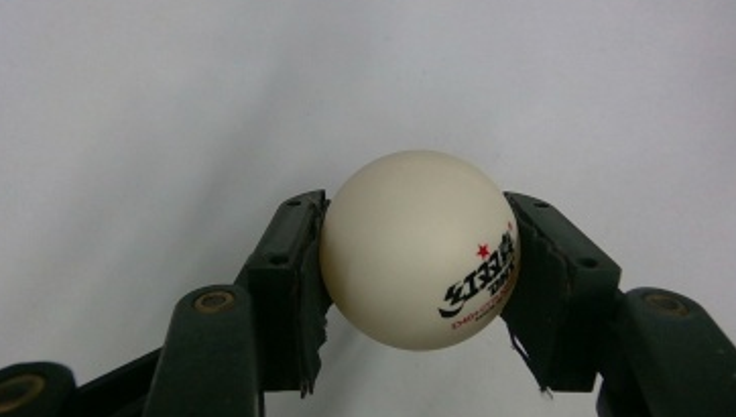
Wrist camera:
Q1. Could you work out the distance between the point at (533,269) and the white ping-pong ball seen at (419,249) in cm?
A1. 2.6 centimeters

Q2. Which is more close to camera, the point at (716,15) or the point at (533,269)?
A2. the point at (533,269)

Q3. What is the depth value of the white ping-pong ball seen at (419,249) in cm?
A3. 7.2 centimeters

